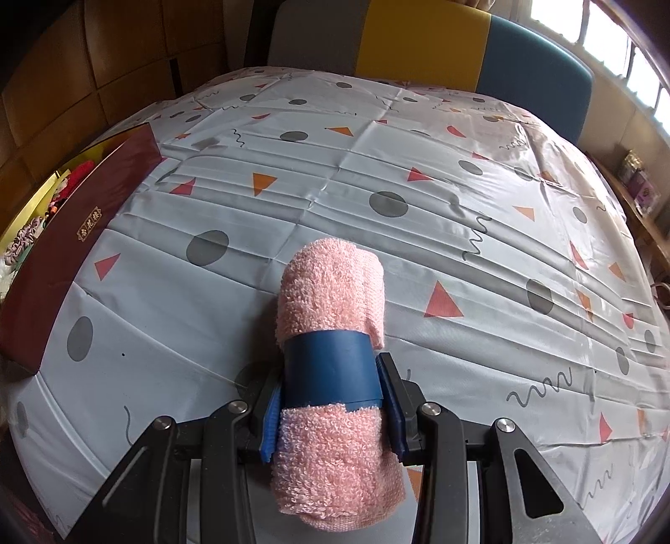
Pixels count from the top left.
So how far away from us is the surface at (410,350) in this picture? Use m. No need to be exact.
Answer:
Somewhere near 0.13 m.
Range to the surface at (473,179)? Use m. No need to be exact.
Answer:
That's 0.22 m.
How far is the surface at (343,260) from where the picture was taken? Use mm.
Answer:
That's 112 mm.
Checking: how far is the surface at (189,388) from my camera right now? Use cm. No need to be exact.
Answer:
It's about 11 cm away.
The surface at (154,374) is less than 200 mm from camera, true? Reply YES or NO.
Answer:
YES
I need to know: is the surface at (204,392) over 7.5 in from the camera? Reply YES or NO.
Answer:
NO
